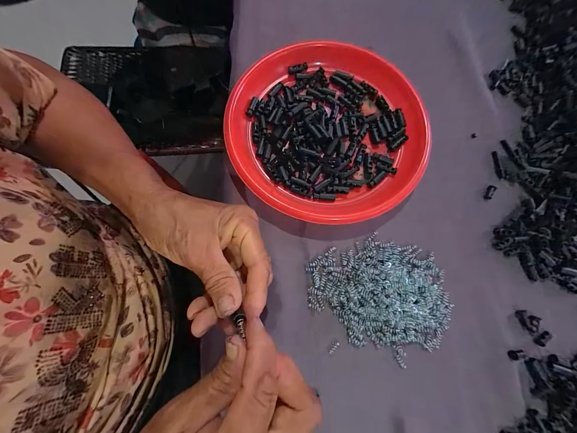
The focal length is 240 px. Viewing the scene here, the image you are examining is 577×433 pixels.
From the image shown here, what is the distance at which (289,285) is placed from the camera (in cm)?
25.6

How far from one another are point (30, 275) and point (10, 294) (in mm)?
15

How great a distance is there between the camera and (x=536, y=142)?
0.977ft

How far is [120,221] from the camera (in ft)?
1.011

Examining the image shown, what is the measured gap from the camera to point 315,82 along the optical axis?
311 millimetres

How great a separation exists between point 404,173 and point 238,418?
0.265 meters

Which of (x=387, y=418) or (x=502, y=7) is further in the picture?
(x=502, y=7)

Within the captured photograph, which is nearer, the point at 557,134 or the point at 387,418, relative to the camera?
the point at 387,418

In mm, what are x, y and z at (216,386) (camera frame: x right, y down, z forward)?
(-41, 96, 138)

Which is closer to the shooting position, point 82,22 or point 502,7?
point 502,7

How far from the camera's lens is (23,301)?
161 millimetres

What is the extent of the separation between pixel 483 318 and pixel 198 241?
0.289 metres

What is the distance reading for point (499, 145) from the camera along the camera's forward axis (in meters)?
0.302

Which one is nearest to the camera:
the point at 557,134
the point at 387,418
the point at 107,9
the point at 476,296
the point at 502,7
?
the point at 387,418

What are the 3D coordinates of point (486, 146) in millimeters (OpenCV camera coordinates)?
(246, -87, 303)

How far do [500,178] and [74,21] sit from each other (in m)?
2.222

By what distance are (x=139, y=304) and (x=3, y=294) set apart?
0.388 feet

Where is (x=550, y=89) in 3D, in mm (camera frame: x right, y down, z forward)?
(335, -163, 312)

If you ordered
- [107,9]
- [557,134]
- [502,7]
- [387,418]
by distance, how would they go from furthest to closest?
[107,9]
[502,7]
[557,134]
[387,418]

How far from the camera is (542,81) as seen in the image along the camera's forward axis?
316 millimetres

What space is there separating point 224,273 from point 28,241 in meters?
0.138

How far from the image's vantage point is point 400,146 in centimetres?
29.1

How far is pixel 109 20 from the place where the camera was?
147.9 cm
